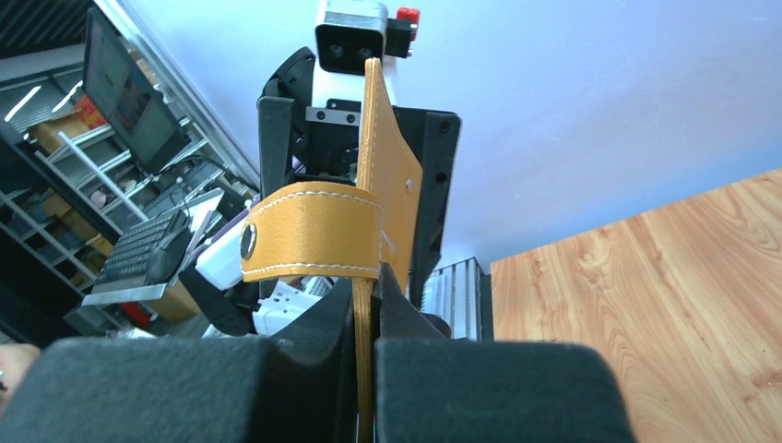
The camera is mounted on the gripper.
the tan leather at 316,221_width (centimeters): 2.4
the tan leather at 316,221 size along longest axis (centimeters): 3.4
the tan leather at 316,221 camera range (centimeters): 10.1
